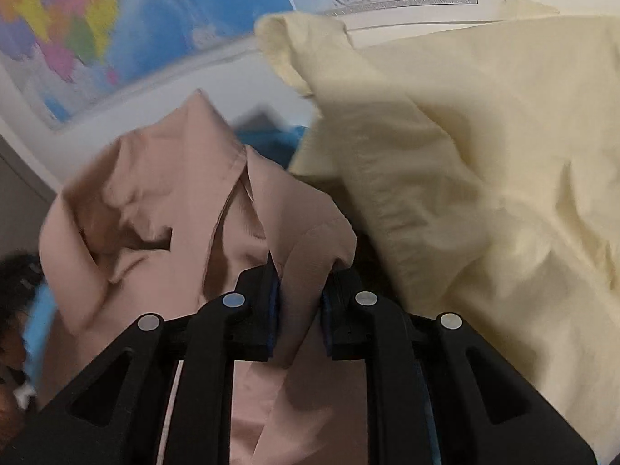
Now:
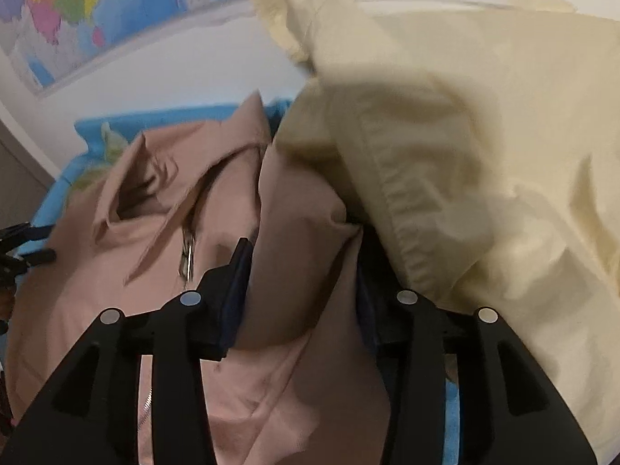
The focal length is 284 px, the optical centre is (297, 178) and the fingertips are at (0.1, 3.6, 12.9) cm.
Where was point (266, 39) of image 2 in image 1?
[273, 76]
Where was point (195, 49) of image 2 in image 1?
[207, 84]
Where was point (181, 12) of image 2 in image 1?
[190, 52]
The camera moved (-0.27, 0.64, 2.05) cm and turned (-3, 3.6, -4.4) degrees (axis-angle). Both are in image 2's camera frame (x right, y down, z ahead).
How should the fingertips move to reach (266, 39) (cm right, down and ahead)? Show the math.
In image 1: (273, 76)
Lens distortion: too large to triangulate
Estimated depth: about 20.7 cm
Right of the camera: about -2.5 cm
Down from the camera: about -11.1 cm
From the fingertips = (right, down, depth) - fingertips = (-2.5, -11.1, 20.7) - (0.1, 3.6, 12.9) = (-2.6, -14.7, 7.8) cm
Would closing now pinch that exact spot? no
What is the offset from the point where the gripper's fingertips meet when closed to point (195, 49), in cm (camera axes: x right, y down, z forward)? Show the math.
In image 1: (207, 84)
Lens distortion: too large to triangulate
Estimated depth: about 23.6 cm
Right of the camera: about -9.7 cm
Down from the camera: about -12.2 cm
From the fingertips = (right, down, depth) - fingertips = (-9.7, -12.2, 23.6) - (0.1, 3.6, 12.9) = (-9.8, -15.8, 10.7) cm
Would closing now pinch that exact spot? no
